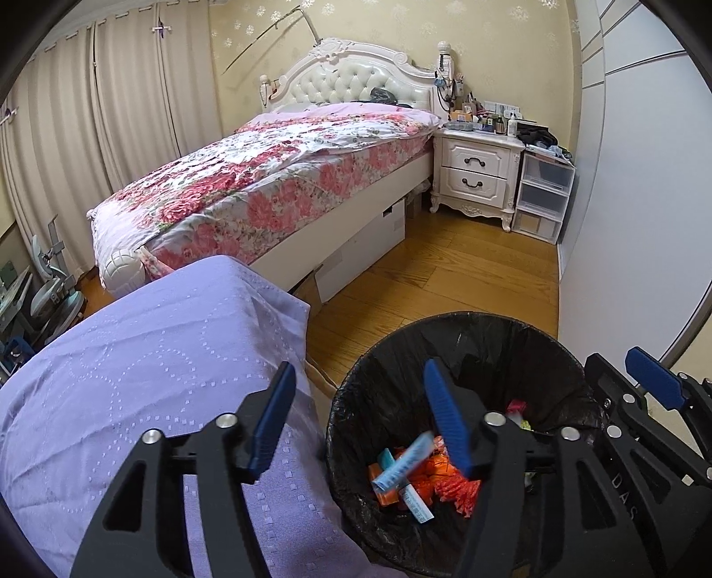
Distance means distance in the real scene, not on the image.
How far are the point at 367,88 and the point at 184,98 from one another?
1936mm

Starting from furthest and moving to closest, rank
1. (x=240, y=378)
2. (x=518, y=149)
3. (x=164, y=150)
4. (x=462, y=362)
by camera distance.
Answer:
(x=164, y=150) > (x=518, y=149) > (x=462, y=362) > (x=240, y=378)

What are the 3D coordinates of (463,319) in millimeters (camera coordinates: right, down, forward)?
(116, 23, 291)

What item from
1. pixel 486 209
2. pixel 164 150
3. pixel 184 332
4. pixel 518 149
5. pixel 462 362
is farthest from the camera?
pixel 164 150

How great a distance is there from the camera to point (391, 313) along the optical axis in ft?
3.530

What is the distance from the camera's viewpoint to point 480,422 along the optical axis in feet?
0.242

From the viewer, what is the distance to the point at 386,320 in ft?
3.452

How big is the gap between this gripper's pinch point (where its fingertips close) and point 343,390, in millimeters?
118

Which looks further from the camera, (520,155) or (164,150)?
(164,150)

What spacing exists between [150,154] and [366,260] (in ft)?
8.171

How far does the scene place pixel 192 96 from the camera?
1.850 m

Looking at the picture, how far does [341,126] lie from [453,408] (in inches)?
51.08

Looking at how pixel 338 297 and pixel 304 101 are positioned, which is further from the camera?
pixel 304 101

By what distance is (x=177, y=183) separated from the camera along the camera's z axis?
67.2 centimetres

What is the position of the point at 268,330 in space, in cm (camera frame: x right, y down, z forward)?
(-8.9, 3.1, 25.6)

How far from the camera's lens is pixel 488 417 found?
74mm

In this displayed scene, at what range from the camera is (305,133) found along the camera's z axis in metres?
1.043

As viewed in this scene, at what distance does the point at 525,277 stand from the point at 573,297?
1.189ft

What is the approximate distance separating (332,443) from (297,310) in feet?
0.626

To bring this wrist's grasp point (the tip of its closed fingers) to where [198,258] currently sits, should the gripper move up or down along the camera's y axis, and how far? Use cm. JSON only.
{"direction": "up", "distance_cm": 12.4}

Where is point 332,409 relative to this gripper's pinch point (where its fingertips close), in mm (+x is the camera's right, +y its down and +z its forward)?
(-23, 61, 93)

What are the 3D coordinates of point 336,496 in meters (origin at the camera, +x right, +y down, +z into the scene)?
(-0.018, 0.147, 0.164)

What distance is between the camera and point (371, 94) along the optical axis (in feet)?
5.246

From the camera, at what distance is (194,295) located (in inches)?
9.51

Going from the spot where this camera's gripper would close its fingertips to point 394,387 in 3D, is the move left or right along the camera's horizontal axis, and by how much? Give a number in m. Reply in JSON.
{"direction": "right", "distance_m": 0.036}

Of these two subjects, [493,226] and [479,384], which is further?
[493,226]

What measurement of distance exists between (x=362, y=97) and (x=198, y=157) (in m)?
1.298
